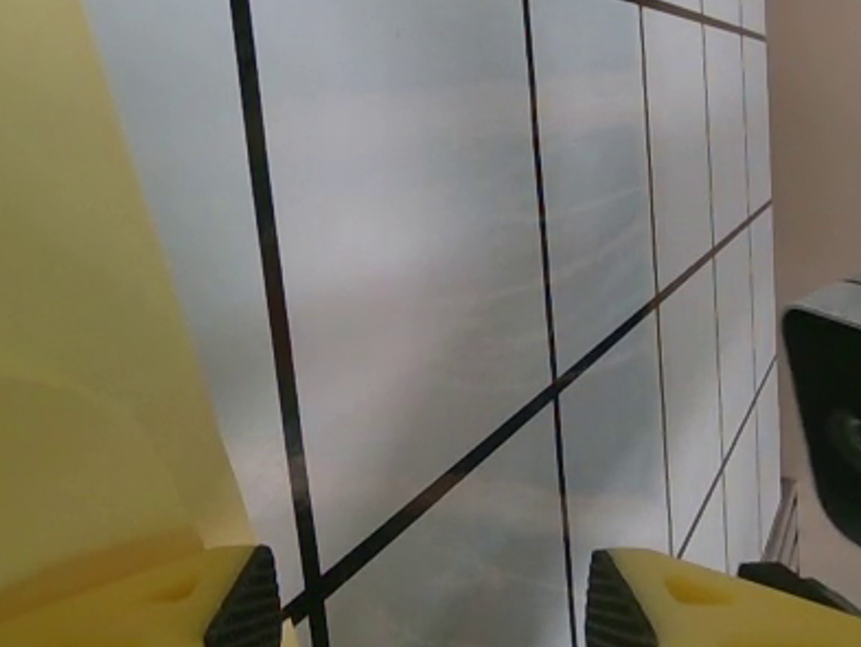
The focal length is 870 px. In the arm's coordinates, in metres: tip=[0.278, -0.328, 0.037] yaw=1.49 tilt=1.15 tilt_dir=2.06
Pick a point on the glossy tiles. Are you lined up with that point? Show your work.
Glossy tiles: at (404, 176)
Going straight down, the gripper lands at: (223, 551)
Gap right in the image ≈ 0.045 m
Gap up in the image ≈ 0.054 m
Image right, in the arm's axes = (cos(yaw), sin(yaw)) = (cos(1.49), sin(1.49)) = (0.081, 0.997)
Image up, in the arm's axes = (-sin(yaw), cos(yaw)) = (-0.997, 0.081)
Move = gap right * image right + gap up * image up = 0.045 * (0.081, 0.997) + 0.054 * (-0.997, 0.081) = (-0.050, 0.049) m
Target = tip + move = (0.278, -0.328) + (-0.050, 0.049) = (0.228, -0.279) m
Length of the move = sqrt((-0.050)^2 + 0.049^2) = 0.070 m
Lined up (within 0.02 m)? 0.070 >= 0.02, so no
